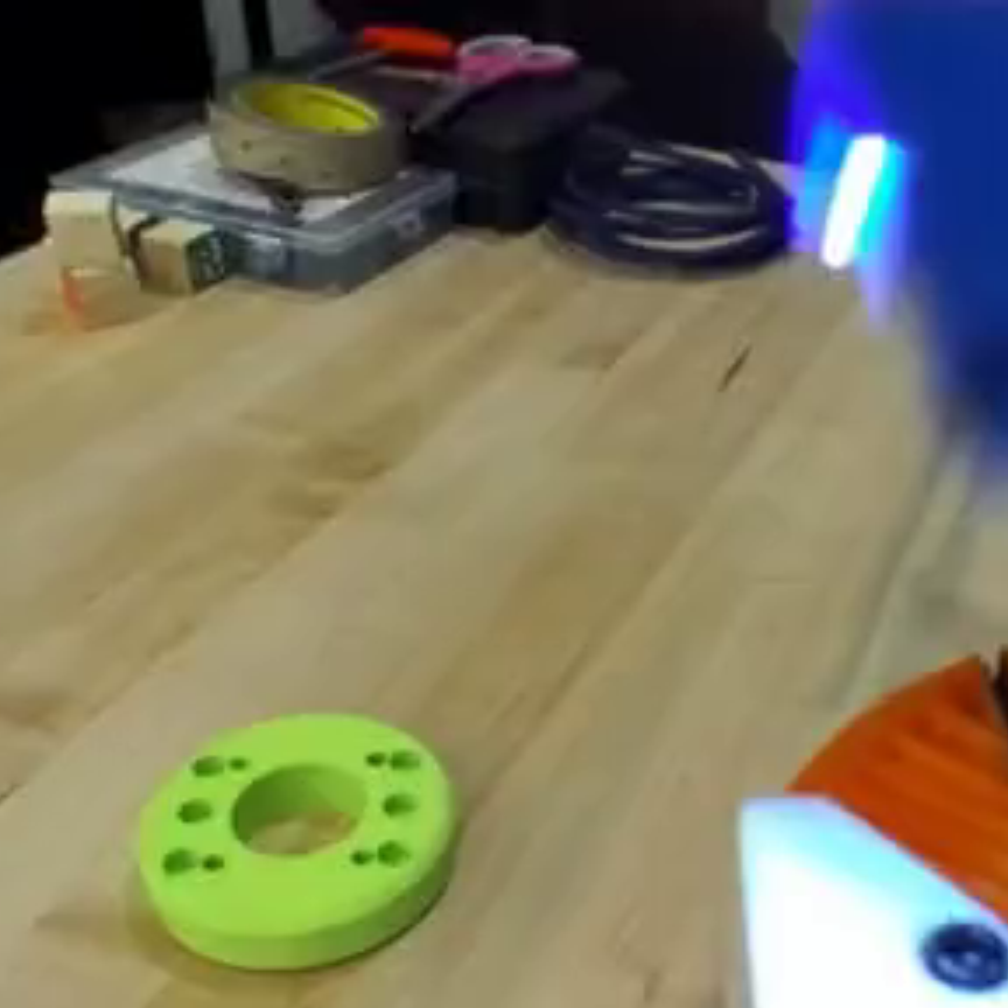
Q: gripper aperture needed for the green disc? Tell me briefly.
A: The estimated width of the green disc is 8.6 cm.
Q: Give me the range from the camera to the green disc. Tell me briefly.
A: Looking through the camera, the green disc is about 38.5 cm away.
